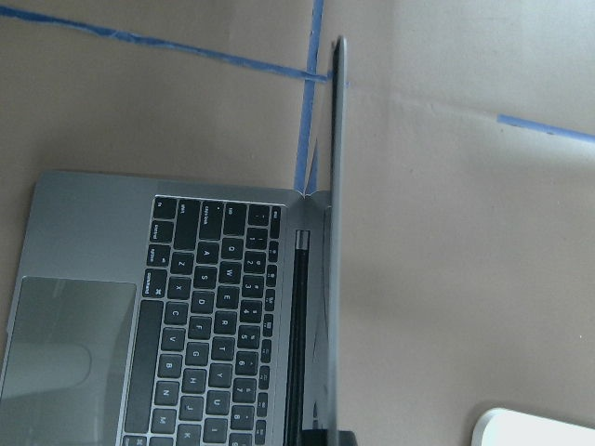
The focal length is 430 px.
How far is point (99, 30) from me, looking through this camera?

38.0 cm

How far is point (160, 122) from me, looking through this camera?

37.6 cm

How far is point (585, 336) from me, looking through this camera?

42.3 cm

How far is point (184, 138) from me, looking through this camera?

37.7 cm

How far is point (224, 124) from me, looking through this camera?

38.7 cm

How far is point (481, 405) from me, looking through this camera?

38.7 cm

